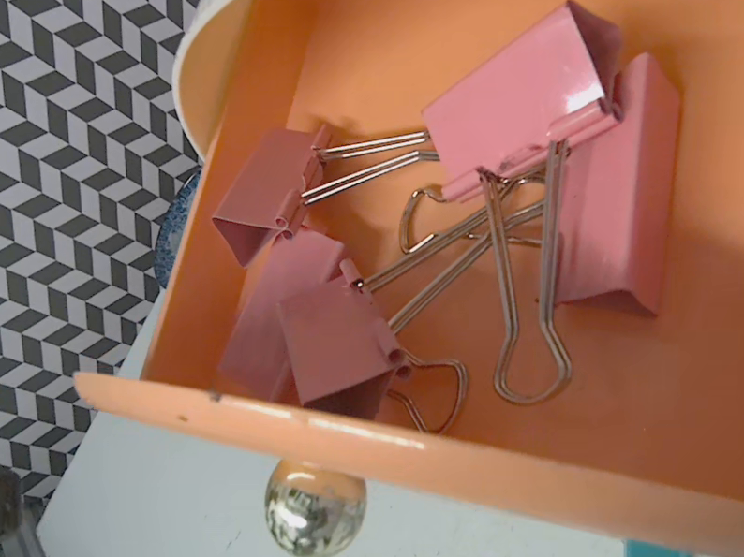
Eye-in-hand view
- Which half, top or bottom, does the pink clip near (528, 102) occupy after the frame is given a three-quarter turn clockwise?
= top
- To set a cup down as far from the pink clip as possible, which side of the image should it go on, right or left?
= left
